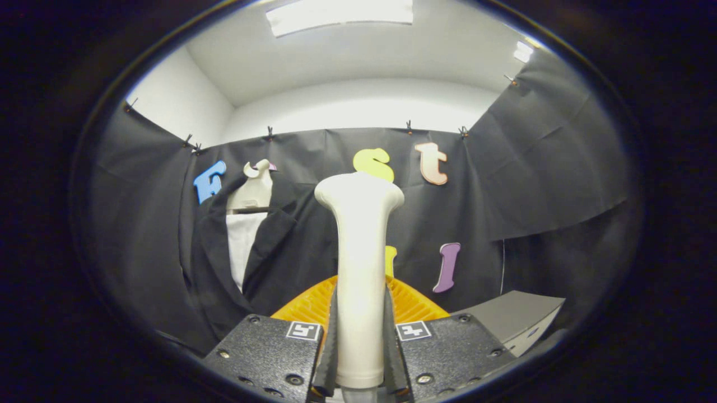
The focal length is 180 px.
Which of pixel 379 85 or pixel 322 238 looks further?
pixel 379 85

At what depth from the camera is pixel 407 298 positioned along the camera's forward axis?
0.10 m

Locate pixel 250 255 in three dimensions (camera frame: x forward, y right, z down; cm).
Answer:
(27.0, -20.7, 10.7)

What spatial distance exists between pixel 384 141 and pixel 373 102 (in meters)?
0.71

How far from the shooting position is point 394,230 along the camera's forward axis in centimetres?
76.3

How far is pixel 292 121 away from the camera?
1303 mm

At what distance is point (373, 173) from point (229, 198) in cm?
63.1

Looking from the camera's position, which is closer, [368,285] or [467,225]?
[368,285]

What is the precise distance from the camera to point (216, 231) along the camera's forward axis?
28.4cm

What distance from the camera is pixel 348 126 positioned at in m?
0.95

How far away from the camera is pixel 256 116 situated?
1.39 metres

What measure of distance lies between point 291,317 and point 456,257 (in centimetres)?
87.0

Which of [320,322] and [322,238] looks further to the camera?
[322,238]

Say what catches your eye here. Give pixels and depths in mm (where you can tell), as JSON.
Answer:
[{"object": "light panel", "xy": [338, 14]}, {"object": "white shirt", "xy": [242, 246], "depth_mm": 291}, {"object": "garment steamer", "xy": [359, 268], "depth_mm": 113}, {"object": "grey box", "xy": [513, 319]}, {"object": "black jacket", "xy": [280, 246], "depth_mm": 289}, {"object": "pale mannequin torso", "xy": [252, 193], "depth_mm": 346}]

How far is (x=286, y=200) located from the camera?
0.33 m

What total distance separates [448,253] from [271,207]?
0.77m

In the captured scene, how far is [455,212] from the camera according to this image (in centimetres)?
80.1

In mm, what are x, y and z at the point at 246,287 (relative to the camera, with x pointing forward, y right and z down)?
(251, -222, 182)
